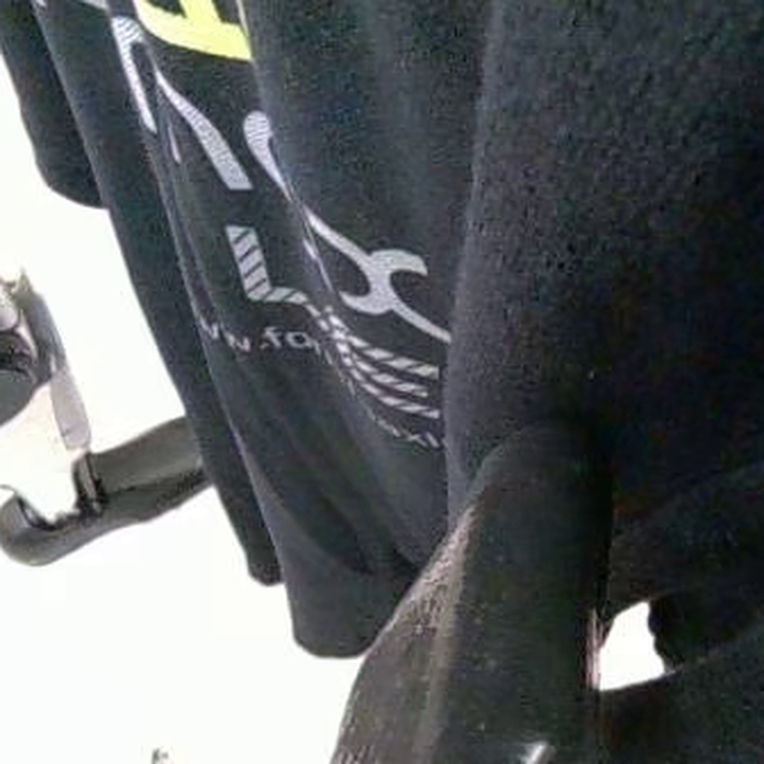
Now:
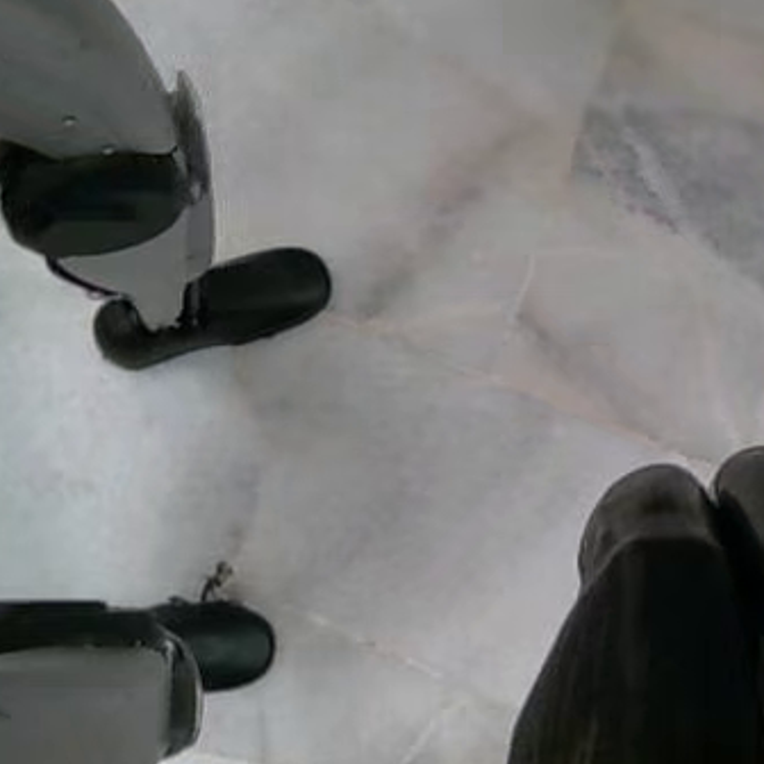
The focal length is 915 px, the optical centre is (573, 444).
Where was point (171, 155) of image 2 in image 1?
[14, 331]
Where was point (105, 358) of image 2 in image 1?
[10, 560]
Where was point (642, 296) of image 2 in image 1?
hidden
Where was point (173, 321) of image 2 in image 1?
[71, 509]
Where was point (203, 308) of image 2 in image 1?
[100, 490]
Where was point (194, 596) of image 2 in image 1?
out of view
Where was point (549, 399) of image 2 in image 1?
hidden
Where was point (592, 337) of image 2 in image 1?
hidden
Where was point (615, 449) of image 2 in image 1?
hidden
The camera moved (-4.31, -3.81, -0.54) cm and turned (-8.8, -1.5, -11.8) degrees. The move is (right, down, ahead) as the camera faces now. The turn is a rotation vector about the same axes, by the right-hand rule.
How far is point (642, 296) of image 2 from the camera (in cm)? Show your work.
Match in image 1: hidden, so can't triangulate
Depth ≈ 81.5 cm
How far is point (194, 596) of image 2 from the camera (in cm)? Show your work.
Match in image 1: out of view, so can't triangulate
Depth ≈ 71.0 cm
